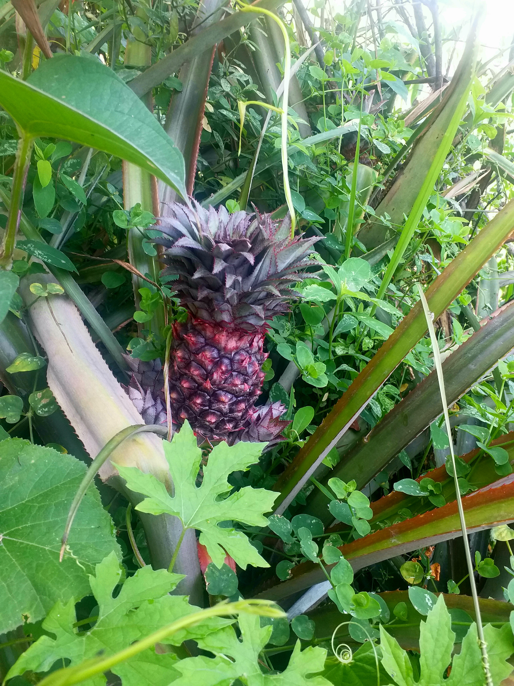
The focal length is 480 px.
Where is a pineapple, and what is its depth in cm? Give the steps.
Position in the image: (225, 313)
Opposite edges: (217, 439), (236, 212)
Size in pixels = √((236 − 217)² + (439 − 212)²) = 228 px
Physical size ≈ 21.3 cm
Distance from the camera = focal length × physical size ÷ size in pixels = 480 × 21.3 ÷ 228 = 44.8 cm
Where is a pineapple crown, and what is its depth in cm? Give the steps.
Position in the image: (232, 263)
Opposite edges: (154, 239), (299, 280)
Size in pixels = √((299 − 154)² + (280 − 239)²) = 151 px
Physical size ≈ 13.8 cm
Distance from the camera = focal length × physical size ÷ size in pixels = 480 × 13.8 ÷ 151 = 43.9 cm
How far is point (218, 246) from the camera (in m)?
0.41
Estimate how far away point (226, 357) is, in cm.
46.0
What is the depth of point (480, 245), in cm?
39.2
